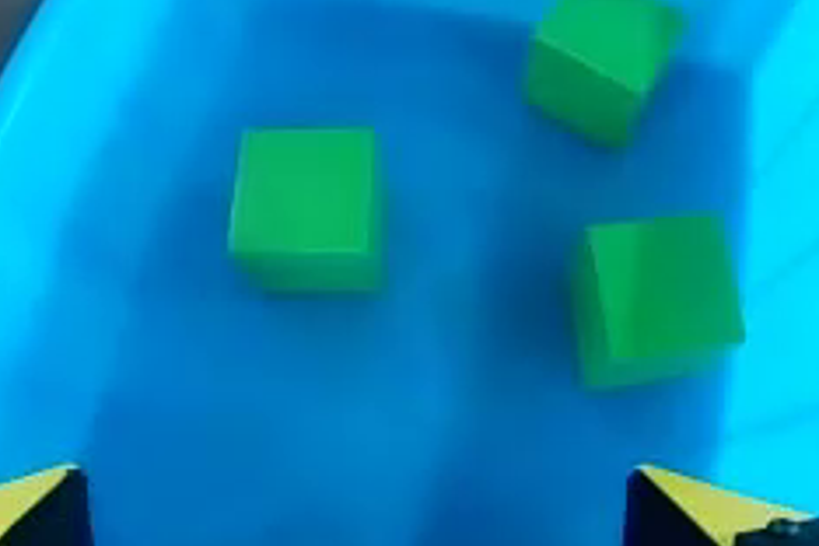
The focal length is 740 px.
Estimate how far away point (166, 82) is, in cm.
18.4
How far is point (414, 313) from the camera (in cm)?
17.5
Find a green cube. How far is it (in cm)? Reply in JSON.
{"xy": [309, 194], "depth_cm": 15.4}
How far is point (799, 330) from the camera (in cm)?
13.4
